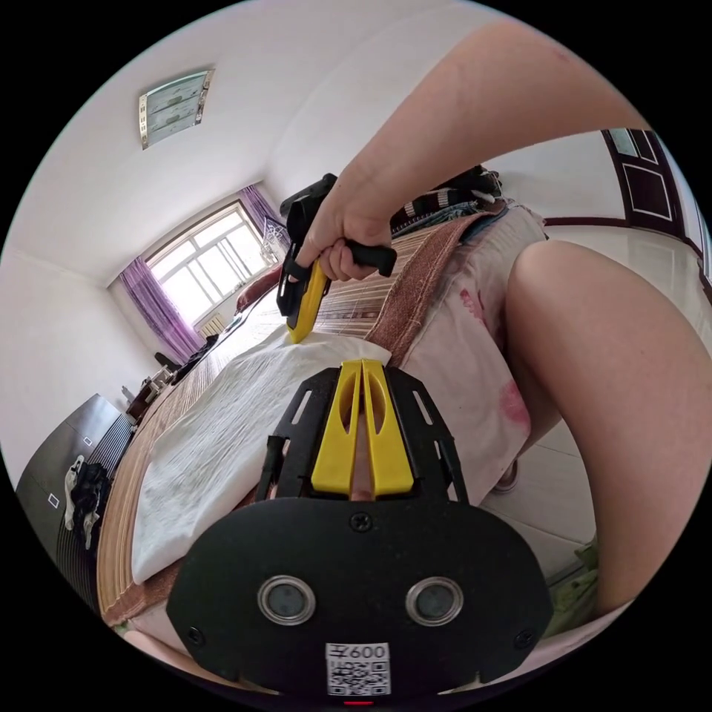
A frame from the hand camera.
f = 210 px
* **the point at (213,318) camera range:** 4.28 m
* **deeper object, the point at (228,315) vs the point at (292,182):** The point at (228,315)
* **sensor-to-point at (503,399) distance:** 0.23 m
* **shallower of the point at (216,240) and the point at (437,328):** The point at (437,328)
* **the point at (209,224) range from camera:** 3.73 m
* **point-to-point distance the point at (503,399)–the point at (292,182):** 5.60 m
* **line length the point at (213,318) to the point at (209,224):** 2.47 m
